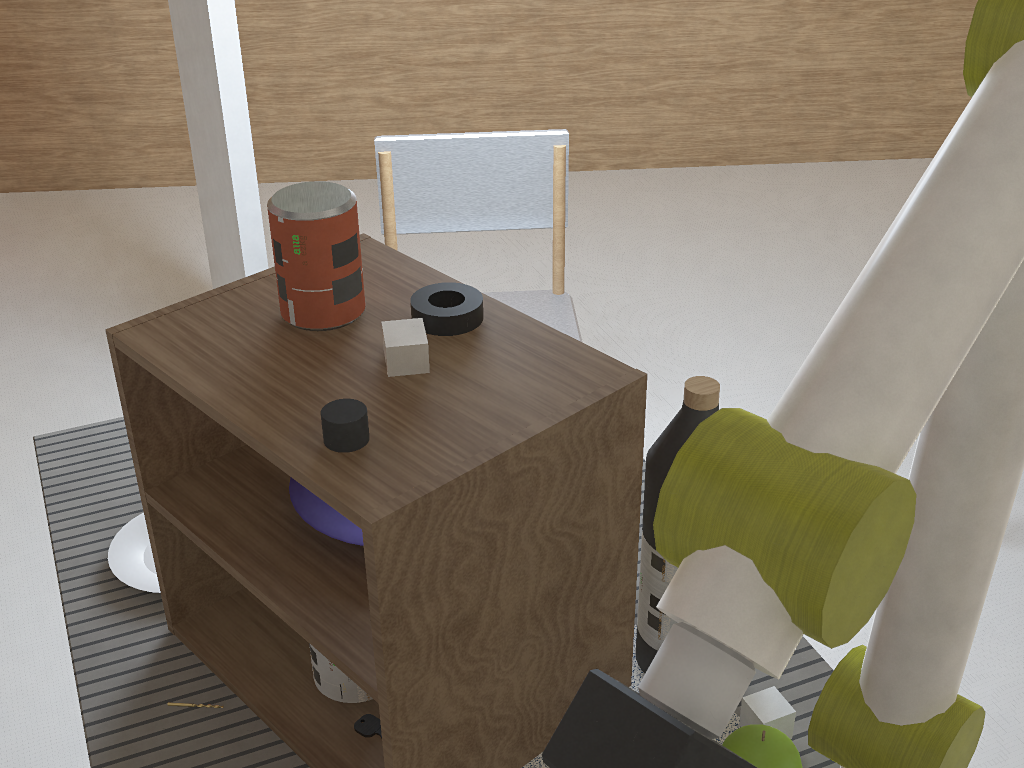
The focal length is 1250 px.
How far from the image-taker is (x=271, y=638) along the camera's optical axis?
1230 millimetres

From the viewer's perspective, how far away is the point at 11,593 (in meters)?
2.73

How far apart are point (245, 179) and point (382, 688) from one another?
2263mm

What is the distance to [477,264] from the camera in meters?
4.07

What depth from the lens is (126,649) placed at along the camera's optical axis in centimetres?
123.8

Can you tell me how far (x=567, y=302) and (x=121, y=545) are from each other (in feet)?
5.40

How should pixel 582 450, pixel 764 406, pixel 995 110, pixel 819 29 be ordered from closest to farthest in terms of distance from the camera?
pixel 995 110 → pixel 582 450 → pixel 764 406 → pixel 819 29

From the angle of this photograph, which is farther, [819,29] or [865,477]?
[819,29]

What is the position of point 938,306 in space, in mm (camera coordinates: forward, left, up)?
(639, -218, 40)

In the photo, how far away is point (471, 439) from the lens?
3.047 feet

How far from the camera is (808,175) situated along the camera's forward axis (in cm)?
467.3

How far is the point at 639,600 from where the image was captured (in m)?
1.18

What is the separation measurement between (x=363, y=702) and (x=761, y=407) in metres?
2.32

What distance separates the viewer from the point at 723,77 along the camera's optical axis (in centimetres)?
458.1

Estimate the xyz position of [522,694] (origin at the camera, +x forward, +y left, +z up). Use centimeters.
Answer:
(105.8, -0.9, -26.3)

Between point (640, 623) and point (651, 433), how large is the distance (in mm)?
2060

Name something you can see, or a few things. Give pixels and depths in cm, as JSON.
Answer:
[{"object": "key", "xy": [368, 726], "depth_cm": 112.7}, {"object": "block", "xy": [405, 347], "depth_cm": 99.4}]

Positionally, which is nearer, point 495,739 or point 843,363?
point 843,363
